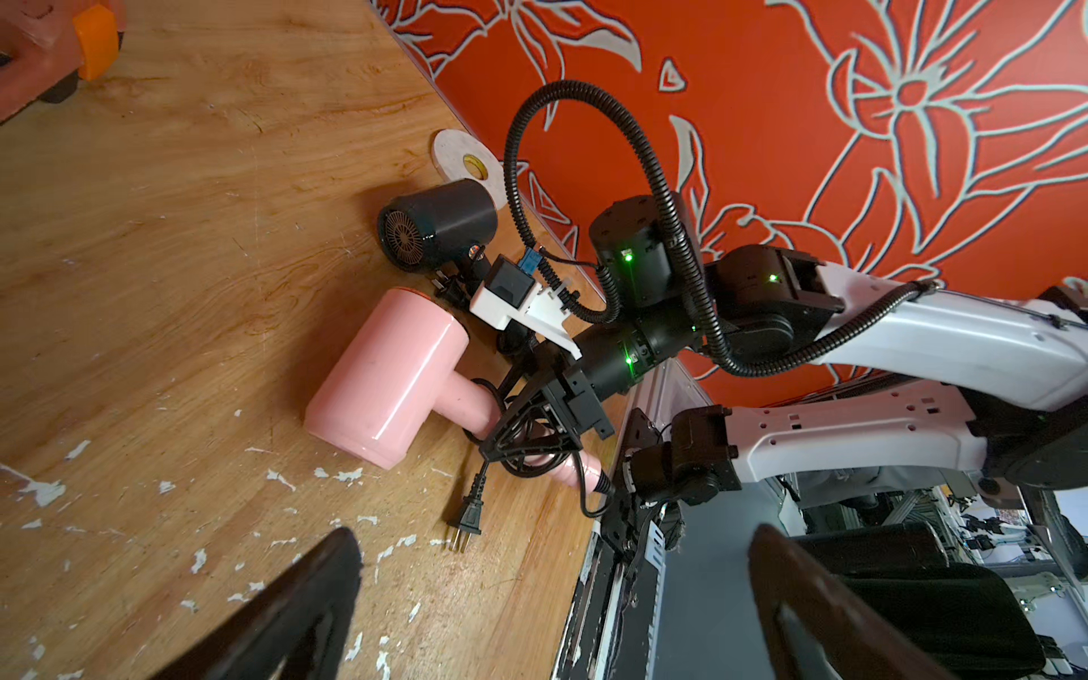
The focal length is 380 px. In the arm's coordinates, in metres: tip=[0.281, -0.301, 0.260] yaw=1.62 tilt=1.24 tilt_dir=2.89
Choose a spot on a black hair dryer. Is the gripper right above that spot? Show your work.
Black hair dryer: at (437, 228)
Where the gripper would land: (301, 605)
Offset right in the picture ~ 0.001 m
Offset up in the picture ~ 0.278 m
Picture right, in the arm's axes = (cos(yaw), sin(yaw)) = (cos(1.62), sin(1.62)) = (-0.049, 0.999)
Picture up, in the arm's axes = (-sin(yaw), cos(yaw)) = (-0.999, -0.049)
Move = offset right * picture right + offset up * picture up = 0.001 * (-0.049, 0.999) + 0.278 * (-0.999, -0.049) = (-0.278, -0.013) m
New position = tip + move = (0.281, -0.301) + (-0.278, -0.013) = (0.003, -0.314) m
Distance to move = sqrt((-0.278)**2 + (-0.013)**2) = 0.278 m
Lined up (within 0.02 m)? 0.278 >= 0.02, so no
